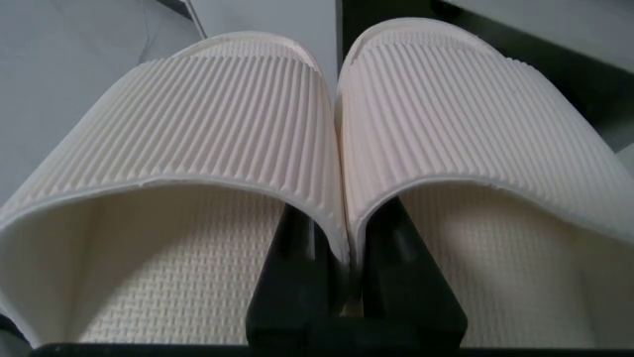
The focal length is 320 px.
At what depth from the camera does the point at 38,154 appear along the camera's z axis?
1168mm
